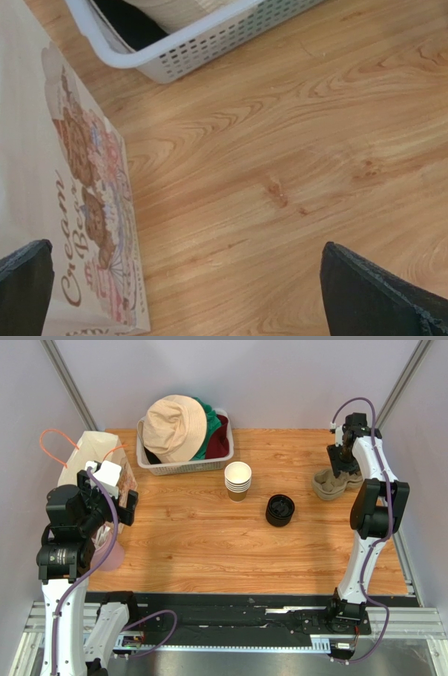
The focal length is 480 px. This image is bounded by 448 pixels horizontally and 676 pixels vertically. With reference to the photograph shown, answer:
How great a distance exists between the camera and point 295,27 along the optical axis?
545 mm

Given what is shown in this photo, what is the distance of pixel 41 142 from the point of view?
0.941 ft

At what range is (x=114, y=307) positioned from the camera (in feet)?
1.15

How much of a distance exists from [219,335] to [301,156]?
19.0 centimetres

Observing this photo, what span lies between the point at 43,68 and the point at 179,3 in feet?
0.61

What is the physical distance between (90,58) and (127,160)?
149 mm

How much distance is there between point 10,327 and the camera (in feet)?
0.35

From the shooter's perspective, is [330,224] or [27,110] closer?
[27,110]

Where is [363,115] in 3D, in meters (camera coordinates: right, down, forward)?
(0.137, -0.051, 0.493)

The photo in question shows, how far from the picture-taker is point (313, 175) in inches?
18.78

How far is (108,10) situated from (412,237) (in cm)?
36.6

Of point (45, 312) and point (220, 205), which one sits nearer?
point (45, 312)

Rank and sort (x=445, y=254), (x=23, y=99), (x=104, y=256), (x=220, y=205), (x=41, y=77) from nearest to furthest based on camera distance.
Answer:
(x=23, y=99), (x=41, y=77), (x=104, y=256), (x=445, y=254), (x=220, y=205)

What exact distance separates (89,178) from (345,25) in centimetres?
32.8

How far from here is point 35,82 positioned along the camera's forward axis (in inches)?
11.93

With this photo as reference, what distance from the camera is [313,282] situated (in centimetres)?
43.8

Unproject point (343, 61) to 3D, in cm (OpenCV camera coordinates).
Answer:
(12.3, -11.1, 52.0)

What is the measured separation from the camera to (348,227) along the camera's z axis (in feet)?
1.48

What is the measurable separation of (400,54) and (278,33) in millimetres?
129

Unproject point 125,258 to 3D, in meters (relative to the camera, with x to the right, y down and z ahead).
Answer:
(-0.087, 0.079, 0.414)

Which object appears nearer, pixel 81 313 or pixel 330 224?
pixel 81 313

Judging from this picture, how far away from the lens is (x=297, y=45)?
53.6cm

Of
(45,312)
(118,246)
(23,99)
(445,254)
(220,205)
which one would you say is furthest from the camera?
(220,205)
